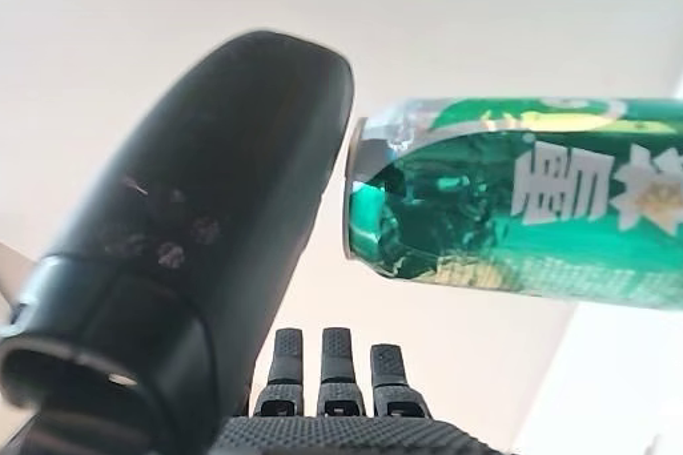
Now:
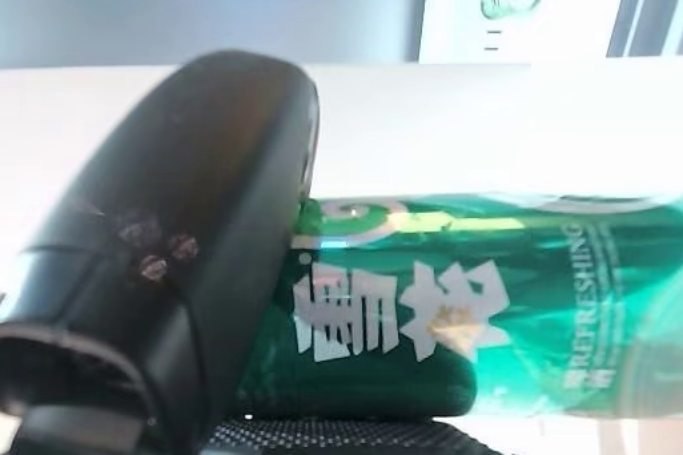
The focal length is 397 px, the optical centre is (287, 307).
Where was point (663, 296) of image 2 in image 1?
out of view
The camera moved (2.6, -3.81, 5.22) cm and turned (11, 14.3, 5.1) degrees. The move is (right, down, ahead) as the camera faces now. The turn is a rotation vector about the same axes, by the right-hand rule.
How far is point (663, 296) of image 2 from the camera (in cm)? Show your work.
In image 1: out of view, so can't triangulate
Depth by eye ~ 7.2 cm
